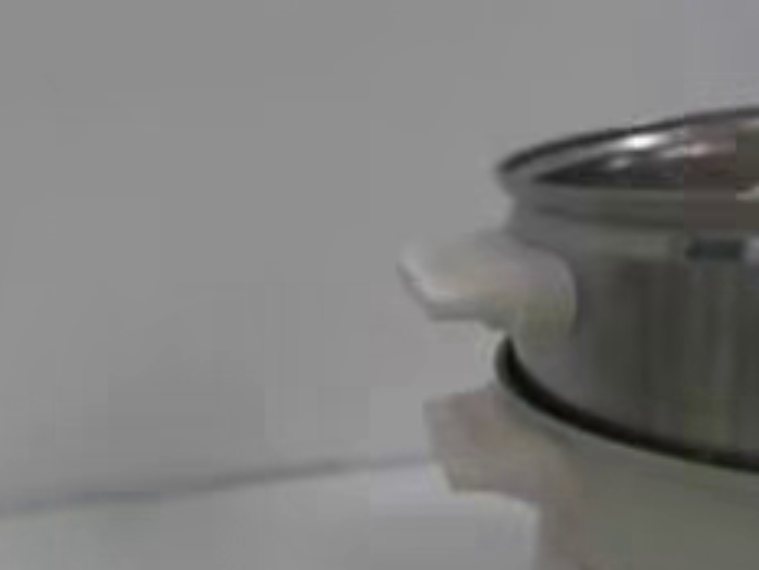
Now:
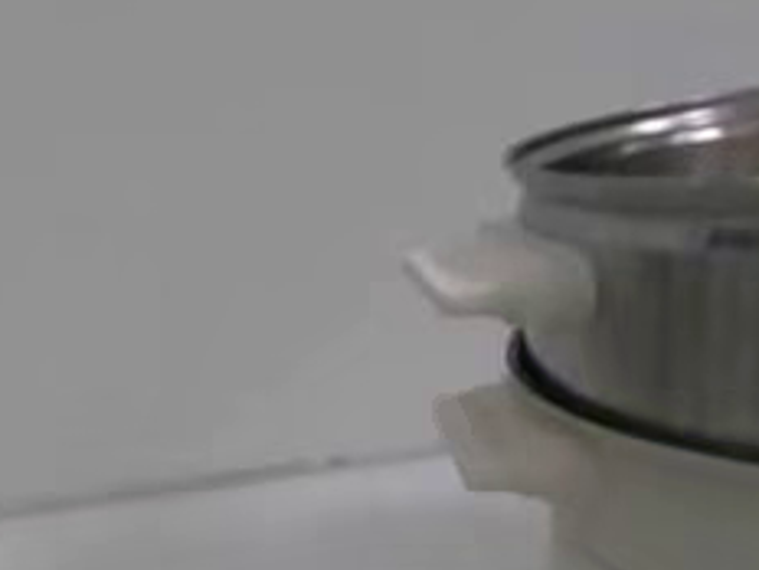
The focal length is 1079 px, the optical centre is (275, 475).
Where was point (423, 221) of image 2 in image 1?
[425, 229]
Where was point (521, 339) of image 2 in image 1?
[509, 345]
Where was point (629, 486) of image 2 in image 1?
[608, 489]
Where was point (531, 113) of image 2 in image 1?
[533, 125]
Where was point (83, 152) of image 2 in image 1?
[92, 155]
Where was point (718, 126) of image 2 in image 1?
[708, 142]
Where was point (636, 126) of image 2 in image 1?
[629, 140]
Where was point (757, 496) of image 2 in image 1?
[727, 499]
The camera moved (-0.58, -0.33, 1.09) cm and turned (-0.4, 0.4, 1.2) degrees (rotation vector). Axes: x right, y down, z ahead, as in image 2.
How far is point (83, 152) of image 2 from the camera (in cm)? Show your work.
Match in image 1: (92, 155)
Lens distortion: small
Without the rotation = (92, 155) rotated by (0.4, -0.4, -1.2) degrees = (77, 150)
Parallax in x = 77 − 83 = -6 px, too small to triangulate
Depth by eye ≈ 65.4 cm
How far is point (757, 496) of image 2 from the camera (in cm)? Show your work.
Match in image 1: (727, 499)
Lens distortion: small
Without the rotation = (727, 499) rotated by (0.4, -0.4, -1.2) degrees = (718, 482)
Parallax in x = 718 − 757 = -39 px
Pixels from centre = 718 − 275 = 443 px
Depth = (focal length × move right − pixels from centre × move ahead) ÷ parallax = (1079 × (-0.58) − 443 × 1.09) ÷ (-39) = (-625.82 − 482.87) ÷ (-39) = -1108.69 ÷ (-39) = 28.4 cm
